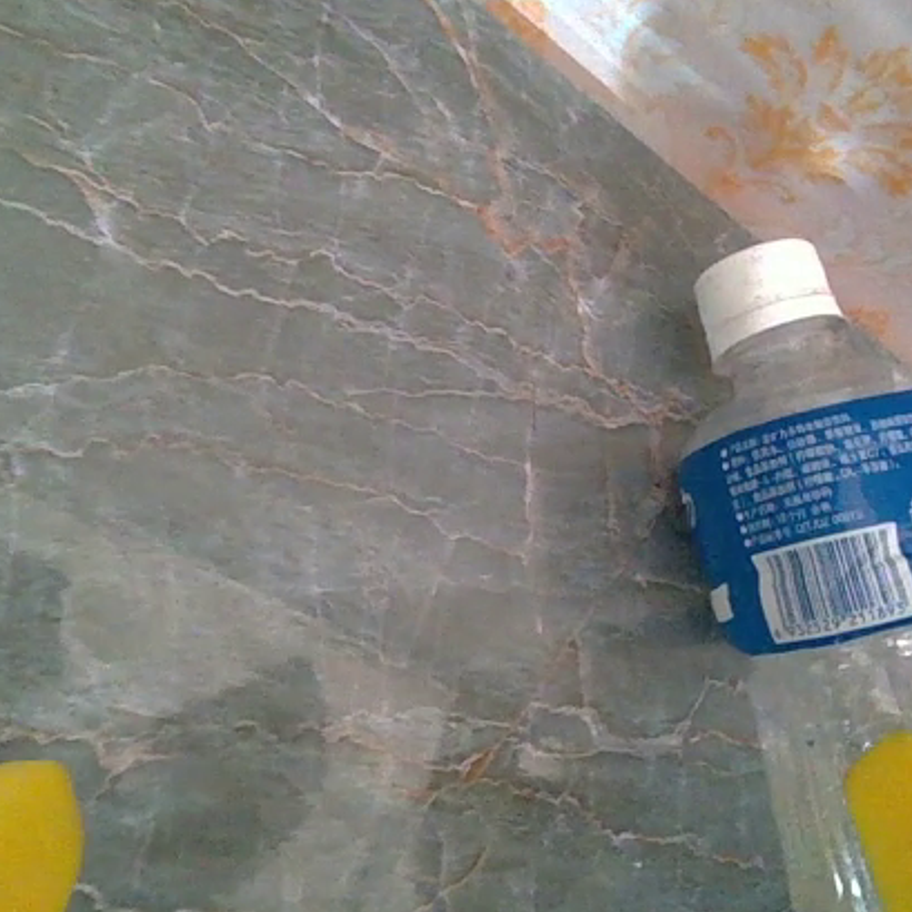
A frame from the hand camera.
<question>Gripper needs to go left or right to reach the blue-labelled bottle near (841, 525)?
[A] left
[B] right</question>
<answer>B</answer>
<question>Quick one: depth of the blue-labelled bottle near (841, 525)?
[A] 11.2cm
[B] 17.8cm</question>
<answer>B</answer>
